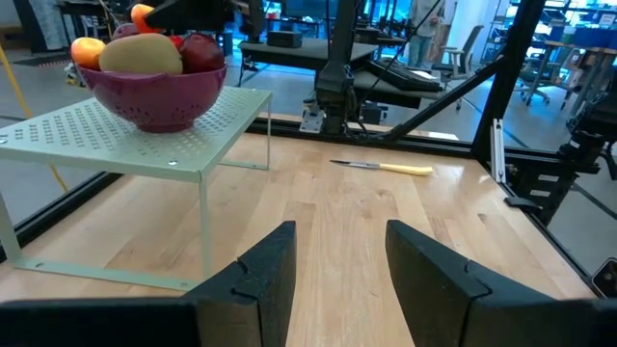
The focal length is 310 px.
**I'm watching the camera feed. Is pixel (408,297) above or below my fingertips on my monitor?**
below

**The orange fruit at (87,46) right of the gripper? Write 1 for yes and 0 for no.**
0

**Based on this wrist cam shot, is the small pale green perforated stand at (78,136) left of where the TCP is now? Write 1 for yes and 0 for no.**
1

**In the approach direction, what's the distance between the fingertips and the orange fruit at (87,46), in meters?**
0.214 m

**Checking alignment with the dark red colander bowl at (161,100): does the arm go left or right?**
left

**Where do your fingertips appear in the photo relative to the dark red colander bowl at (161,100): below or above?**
below

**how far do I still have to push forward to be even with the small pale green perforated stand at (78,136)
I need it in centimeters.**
22.3 cm

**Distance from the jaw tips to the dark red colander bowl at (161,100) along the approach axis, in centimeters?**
20.7 cm

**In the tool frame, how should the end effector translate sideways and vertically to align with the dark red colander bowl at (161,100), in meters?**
0.154 m to the left; 0.022 m up

